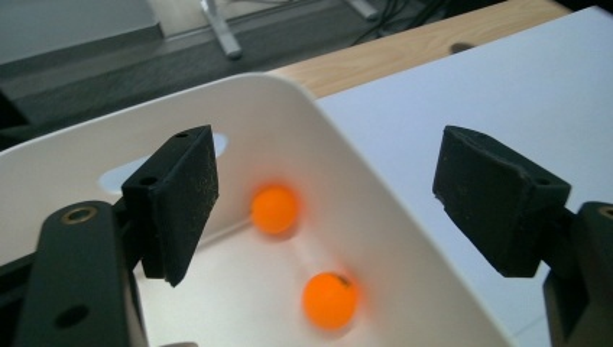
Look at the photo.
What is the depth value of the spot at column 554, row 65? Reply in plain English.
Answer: It's roughly 44 cm from the lens.
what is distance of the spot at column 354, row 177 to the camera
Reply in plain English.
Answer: The camera is 17 cm from the spot at column 354, row 177.
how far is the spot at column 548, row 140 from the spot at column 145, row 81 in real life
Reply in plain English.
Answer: The distance is about 153 cm.
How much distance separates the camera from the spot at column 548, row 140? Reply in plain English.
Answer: Somewhere near 36 cm.
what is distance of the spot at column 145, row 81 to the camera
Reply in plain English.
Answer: About 143 cm from the camera.
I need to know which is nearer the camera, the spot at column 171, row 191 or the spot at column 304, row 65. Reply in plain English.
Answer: The spot at column 171, row 191 is the nearer one.
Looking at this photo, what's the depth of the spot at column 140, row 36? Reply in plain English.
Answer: About 157 cm.
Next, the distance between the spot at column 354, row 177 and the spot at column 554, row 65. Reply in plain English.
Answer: That's roughly 46 cm.
